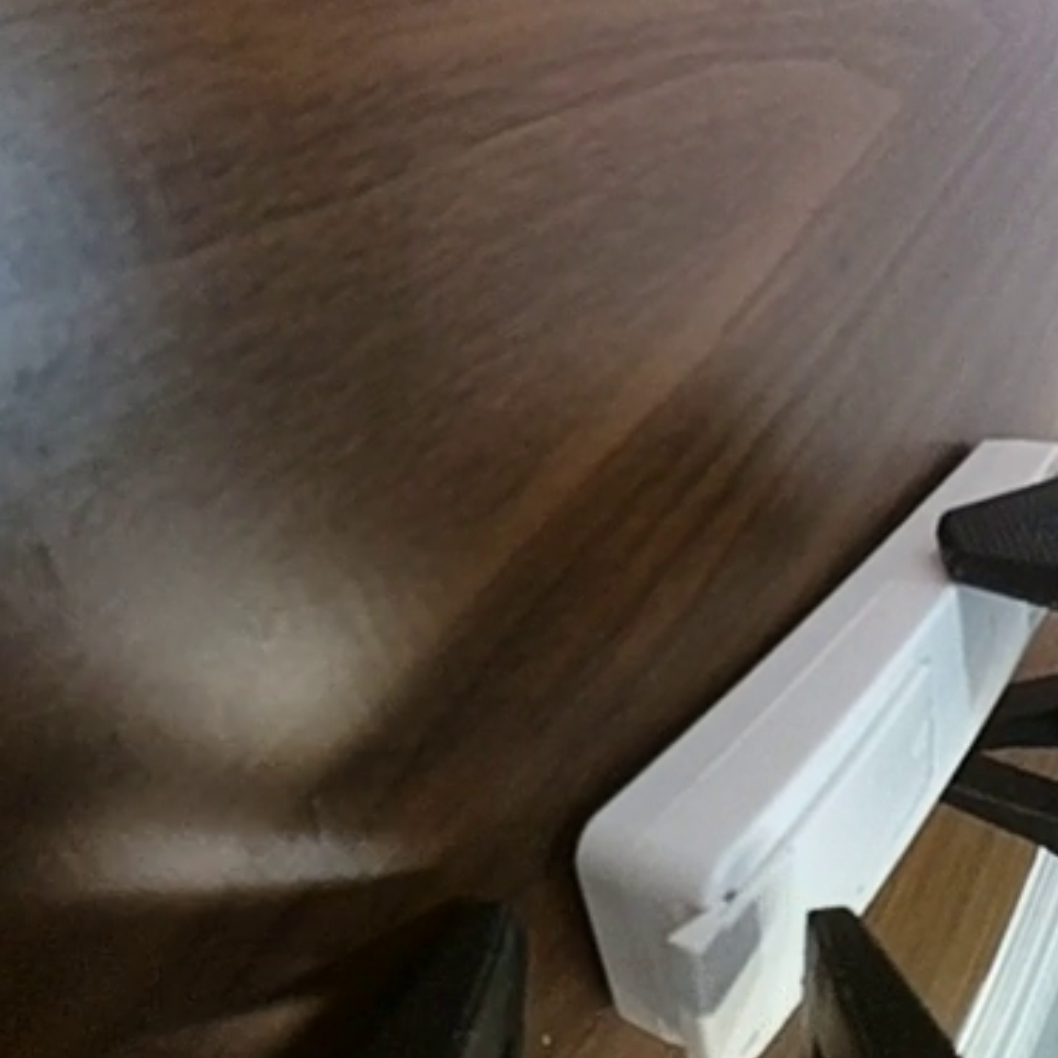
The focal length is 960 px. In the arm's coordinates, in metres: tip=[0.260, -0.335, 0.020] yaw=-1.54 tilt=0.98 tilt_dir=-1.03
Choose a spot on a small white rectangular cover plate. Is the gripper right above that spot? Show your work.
Small white rectangular cover plate: at (781, 809)
Spot straight below the gripper: (661, 949)
Error right in the picture ≈ 0.014 m
Error up in the picture ≈ 0.014 m
Picture right, in the arm's axes = (cos(yaw), sin(yaw)) = (cos(-1.54), sin(-1.54)) = (0.031, -1.000)
Picture up, in the arm's axes = (-sin(yaw), cos(yaw)) = (1.000, 0.031)
Move = error right · picture right + error up · picture up = 0.014 · (0.031, -1.000) + 0.014 · (1.000, 0.031) = (0.014, -0.014) m
Target = tip + move = (0.260, -0.335) + (0.014, -0.014) = (0.274, -0.349) m
Distance to move = √(0.014² + (-0.014)²) = 0.01980 m
Lined up (within 0.02 m)? 0.01980 < 0.02, so yes
